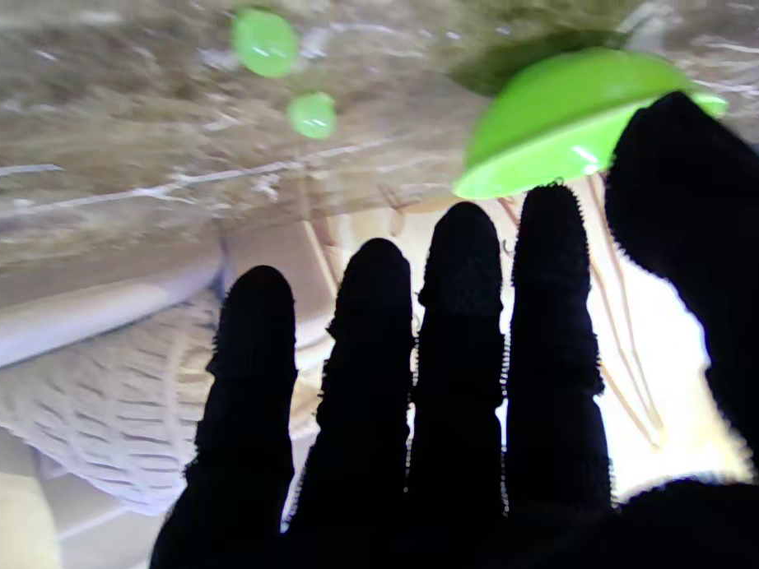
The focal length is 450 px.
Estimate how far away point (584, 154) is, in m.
0.294
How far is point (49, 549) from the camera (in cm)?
33.0
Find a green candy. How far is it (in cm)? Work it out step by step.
Location: (263, 31)
Endpoints: (231, 33), (297, 55)
Span in the image = sqrt((297 - 231)**2 + (55 - 33)**2) = 70 px
Physical span ~ 2.5 cm
Distance = focal length * physical span / span in the image = 450 * 2.5 / 70 = 16.1 cm
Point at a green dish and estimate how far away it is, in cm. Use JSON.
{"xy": [548, 130], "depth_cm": 20.4}
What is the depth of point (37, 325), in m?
0.357
